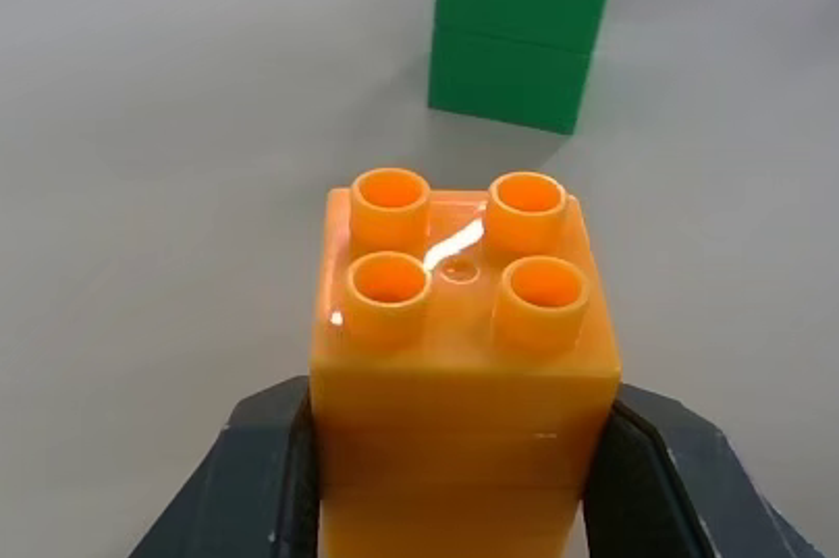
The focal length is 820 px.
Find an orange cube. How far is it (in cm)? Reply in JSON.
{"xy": [462, 364], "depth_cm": 8.5}
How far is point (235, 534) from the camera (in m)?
0.068
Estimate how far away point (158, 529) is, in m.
0.068
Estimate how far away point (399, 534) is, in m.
0.097
